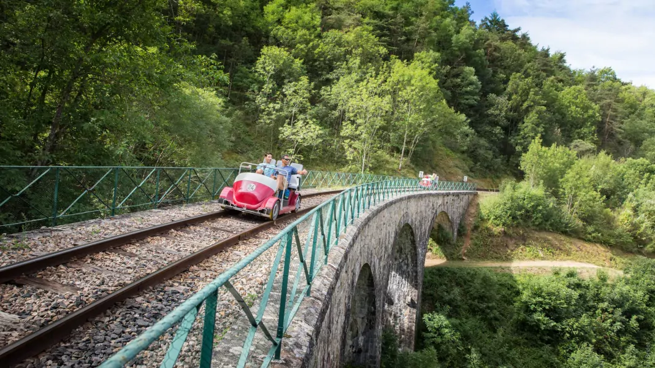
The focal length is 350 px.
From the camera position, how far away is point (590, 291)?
868 inches

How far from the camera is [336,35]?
32719 mm

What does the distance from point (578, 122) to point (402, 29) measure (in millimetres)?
30771

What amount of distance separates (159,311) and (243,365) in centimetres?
186

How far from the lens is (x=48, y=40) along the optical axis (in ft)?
22.5

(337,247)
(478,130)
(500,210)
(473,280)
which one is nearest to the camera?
(337,247)

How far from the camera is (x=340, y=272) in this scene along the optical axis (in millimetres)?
4566

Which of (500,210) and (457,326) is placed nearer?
(457,326)

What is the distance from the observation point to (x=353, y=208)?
683 cm

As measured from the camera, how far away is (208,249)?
527 centimetres

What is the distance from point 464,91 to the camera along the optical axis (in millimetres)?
41906

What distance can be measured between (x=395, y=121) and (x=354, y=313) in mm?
23947

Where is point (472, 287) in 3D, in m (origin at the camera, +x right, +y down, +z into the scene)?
(9.03, 6.47, 21.86)

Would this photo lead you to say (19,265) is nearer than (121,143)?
Yes

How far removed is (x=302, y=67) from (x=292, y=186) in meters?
23.5

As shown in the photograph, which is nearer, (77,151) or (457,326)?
(77,151)

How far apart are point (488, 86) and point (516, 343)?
120 feet

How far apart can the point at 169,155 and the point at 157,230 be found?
9.85 metres

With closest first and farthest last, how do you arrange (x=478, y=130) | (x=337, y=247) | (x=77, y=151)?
(x=337, y=247)
(x=77, y=151)
(x=478, y=130)

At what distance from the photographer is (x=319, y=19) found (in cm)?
3388

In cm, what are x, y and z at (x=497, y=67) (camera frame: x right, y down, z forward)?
(2426, -1663, 5025)

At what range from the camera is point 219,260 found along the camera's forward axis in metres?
5.18

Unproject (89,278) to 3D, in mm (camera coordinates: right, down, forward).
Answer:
(-2596, 1026, 3826)
